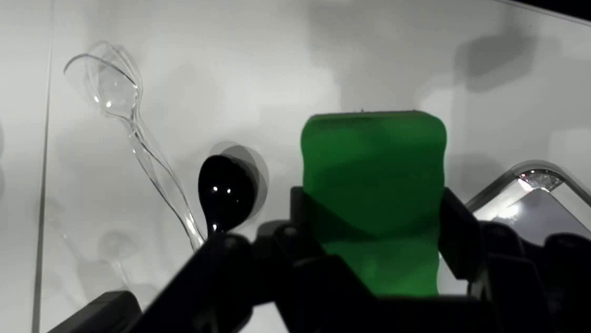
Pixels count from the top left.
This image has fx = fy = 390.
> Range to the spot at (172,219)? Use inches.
15.6 in, roughly.
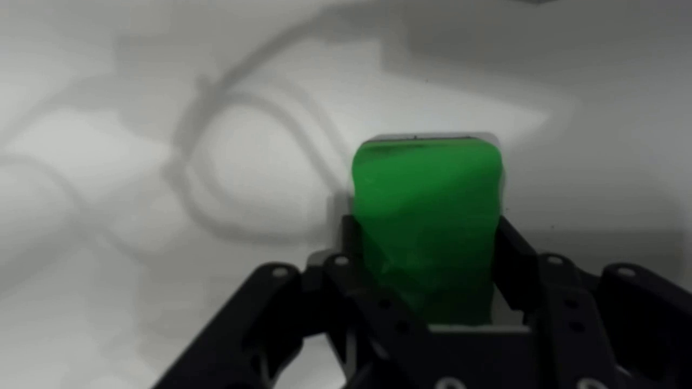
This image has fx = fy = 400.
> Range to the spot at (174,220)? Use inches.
7.4 in, roughly.
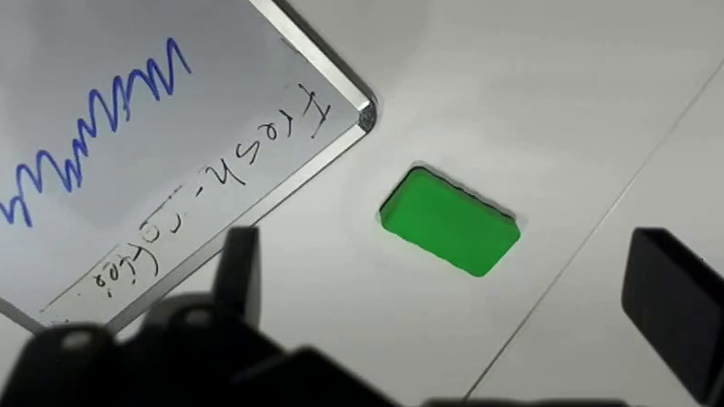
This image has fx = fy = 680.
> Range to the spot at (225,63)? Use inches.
18.5 in, roughly.
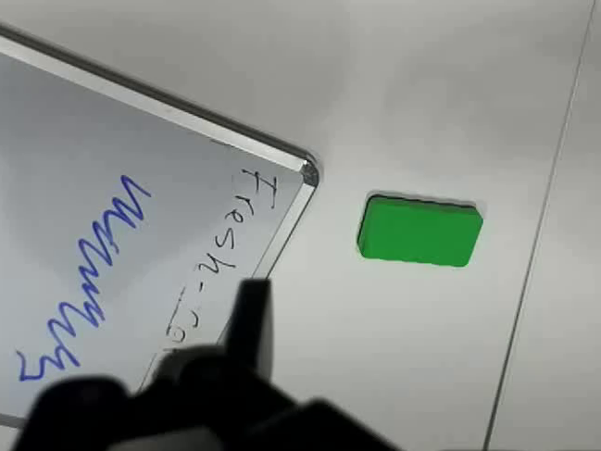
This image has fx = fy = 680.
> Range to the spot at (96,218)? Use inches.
22.1 in, roughly.
